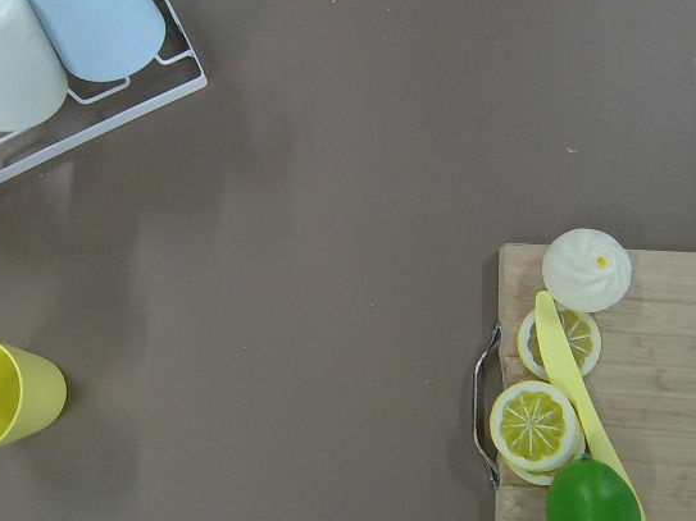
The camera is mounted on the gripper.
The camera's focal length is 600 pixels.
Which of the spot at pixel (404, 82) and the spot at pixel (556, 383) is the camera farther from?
the spot at pixel (404, 82)
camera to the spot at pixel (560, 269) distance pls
41.7 cm
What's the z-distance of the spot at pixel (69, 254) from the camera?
45.7 cm
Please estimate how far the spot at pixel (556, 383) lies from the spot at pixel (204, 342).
25.6 cm
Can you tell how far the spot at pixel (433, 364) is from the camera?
44.3 cm
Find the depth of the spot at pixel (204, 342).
44.3 cm
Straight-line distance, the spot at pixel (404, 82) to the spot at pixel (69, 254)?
29.9 cm
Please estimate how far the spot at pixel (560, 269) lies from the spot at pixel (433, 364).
11.2 cm
